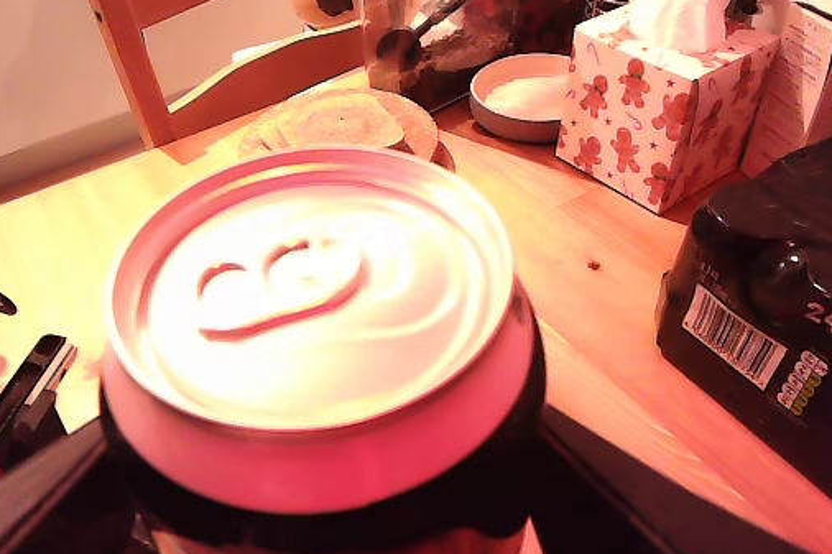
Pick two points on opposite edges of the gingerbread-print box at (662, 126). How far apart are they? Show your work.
True size ≈ 12.6 cm
Edges: (650, 210), (674, 50)
Size in the image = sqrt((674 - 650)^2 + (210 - 50)^2) = 162 px
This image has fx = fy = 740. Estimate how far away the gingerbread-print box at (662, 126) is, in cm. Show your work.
Distance from the camera = focal length * true size / size in the image = 740 * 12.6 / 162 = 57.6 cm
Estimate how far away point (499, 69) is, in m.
0.74
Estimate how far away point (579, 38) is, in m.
0.59
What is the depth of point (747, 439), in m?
0.45
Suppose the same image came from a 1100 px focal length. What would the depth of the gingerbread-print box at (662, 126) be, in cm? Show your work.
Distance from the camera = focal length * true size / size in the image = 1100 * 12.6 / 162 = 85.6 cm
